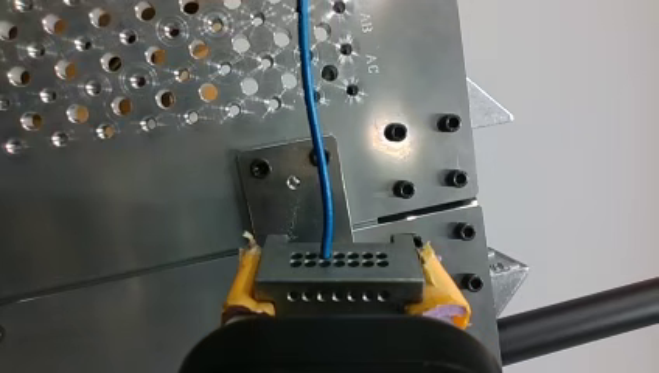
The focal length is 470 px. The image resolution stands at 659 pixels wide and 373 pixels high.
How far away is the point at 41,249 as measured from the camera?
22.3 cm

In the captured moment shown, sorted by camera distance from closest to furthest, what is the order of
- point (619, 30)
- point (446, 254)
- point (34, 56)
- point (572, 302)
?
point (34, 56) < point (446, 254) < point (619, 30) < point (572, 302)

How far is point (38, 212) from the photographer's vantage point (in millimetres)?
221

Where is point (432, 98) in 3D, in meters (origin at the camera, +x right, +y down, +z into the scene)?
(0.053, -0.053, 0.247)

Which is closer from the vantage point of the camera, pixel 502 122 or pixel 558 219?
pixel 502 122

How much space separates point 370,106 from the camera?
24.2 cm

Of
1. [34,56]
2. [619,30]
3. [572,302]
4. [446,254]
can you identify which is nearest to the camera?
[34,56]

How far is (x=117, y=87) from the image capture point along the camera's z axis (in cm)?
21.9

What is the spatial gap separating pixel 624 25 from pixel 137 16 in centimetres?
28.5

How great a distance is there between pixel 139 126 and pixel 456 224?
0.562 feet

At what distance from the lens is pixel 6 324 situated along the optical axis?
225 millimetres

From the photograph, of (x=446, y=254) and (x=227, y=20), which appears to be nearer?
(x=227, y=20)

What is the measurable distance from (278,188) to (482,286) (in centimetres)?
12.8

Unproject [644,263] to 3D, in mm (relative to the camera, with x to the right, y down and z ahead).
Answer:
(222, 45, 333)

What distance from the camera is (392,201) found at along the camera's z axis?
0.251 m

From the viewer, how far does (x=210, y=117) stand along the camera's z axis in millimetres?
228

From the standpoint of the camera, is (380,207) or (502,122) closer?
(380,207)

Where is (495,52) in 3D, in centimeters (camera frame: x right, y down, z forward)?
(9.8, -8.8, 28.1)

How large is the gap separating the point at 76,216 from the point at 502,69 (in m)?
0.248

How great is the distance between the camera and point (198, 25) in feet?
0.726

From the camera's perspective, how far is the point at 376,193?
249mm

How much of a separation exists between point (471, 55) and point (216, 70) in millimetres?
149

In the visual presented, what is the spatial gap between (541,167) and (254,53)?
19.4 cm
